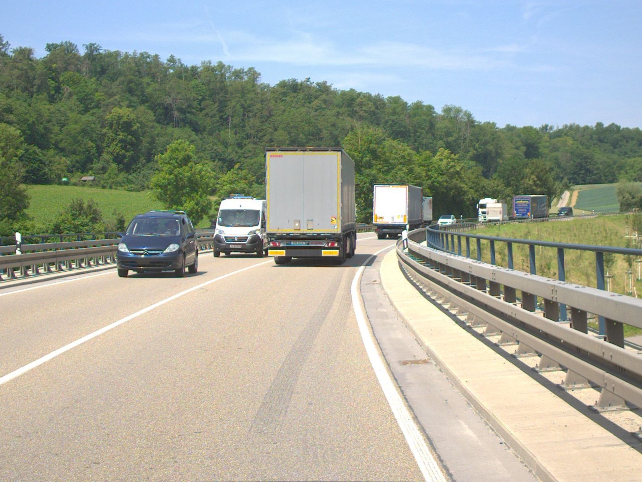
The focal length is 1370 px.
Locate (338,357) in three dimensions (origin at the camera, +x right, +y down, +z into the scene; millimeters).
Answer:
(190, 1273, 15133)

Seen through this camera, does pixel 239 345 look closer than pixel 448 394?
No

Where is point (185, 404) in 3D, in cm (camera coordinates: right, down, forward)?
(-110, 132, 1114)

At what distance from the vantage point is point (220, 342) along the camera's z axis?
55.5ft

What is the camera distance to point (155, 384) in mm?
12492

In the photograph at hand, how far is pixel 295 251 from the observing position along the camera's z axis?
45086 millimetres

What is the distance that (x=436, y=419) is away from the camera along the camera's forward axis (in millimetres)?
10573

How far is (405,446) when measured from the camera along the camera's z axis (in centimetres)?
921

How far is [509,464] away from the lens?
8.58 m

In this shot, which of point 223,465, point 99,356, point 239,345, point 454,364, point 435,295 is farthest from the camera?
point 435,295

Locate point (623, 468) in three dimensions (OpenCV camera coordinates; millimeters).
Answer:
(1701, 1267, 7764)

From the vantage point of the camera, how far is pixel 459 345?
15422 millimetres

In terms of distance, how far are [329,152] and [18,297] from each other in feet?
66.4

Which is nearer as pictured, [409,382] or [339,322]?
[409,382]

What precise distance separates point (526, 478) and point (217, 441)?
227 centimetres

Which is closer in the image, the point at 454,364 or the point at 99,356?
the point at 454,364

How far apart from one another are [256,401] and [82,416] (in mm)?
1634

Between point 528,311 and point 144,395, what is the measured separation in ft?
11.4

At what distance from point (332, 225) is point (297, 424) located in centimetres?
3494

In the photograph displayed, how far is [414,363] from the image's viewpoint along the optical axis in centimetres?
1466

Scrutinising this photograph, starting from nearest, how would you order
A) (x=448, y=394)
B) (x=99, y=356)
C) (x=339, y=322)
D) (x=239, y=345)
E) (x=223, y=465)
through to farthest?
(x=223, y=465)
(x=448, y=394)
(x=99, y=356)
(x=239, y=345)
(x=339, y=322)

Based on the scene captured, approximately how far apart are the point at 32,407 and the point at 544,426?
4.09m

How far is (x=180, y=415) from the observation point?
1057 cm
